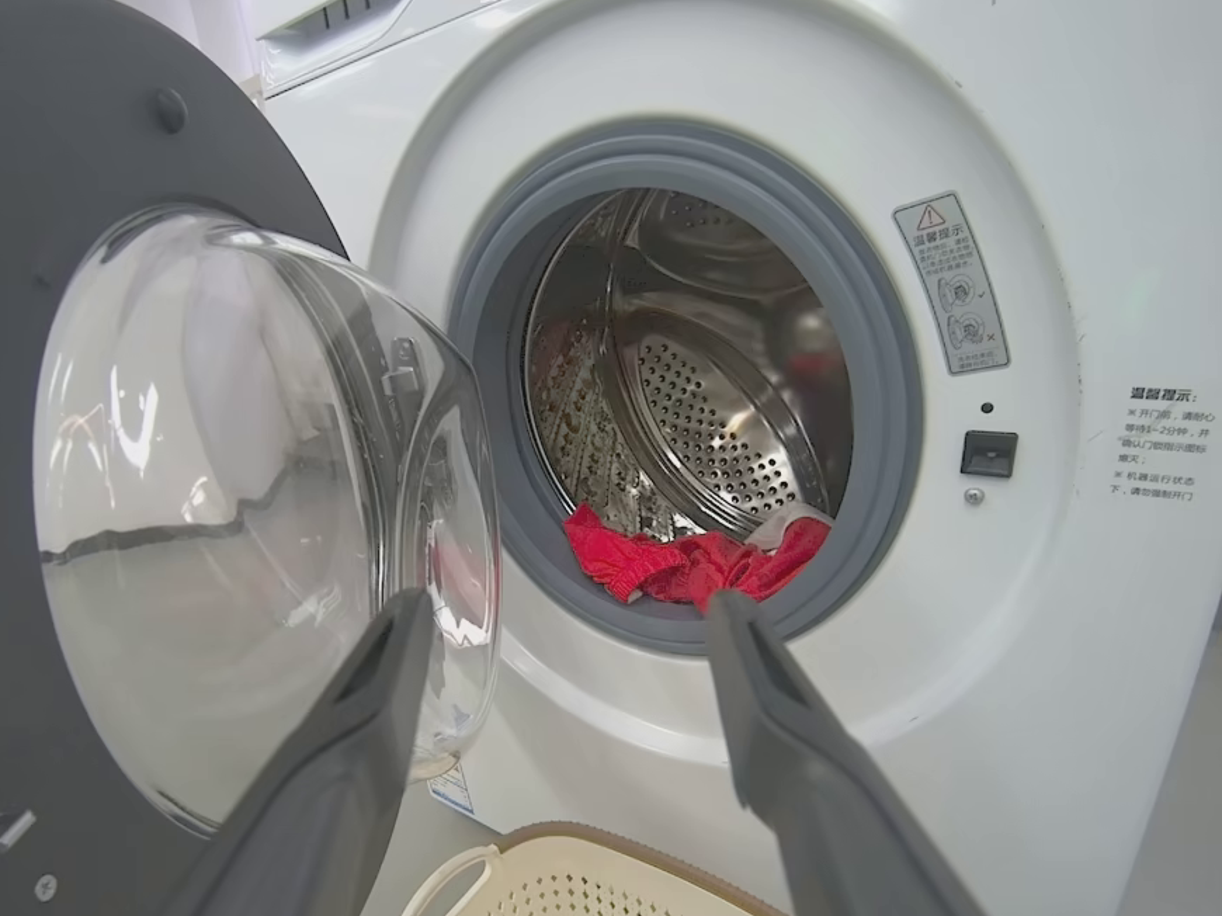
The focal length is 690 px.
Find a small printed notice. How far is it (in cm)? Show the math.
Pixel: (1156, 458)
Opposite edges: (1155, 501), (1166, 387)
Span in pixels = sqrt((1166 - 1155)^2 + (501 - 387)^2) = 115 px
Actual span ≈ 4.8 cm
Distance from the camera = focal length * actual span / span in pixels = 690 * 4.8 / 115 = 28.8 cm
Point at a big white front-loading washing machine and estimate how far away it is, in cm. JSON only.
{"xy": [850, 254], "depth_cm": 33.5}
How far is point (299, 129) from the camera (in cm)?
50.7
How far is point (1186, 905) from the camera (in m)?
0.589
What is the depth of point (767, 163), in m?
0.344
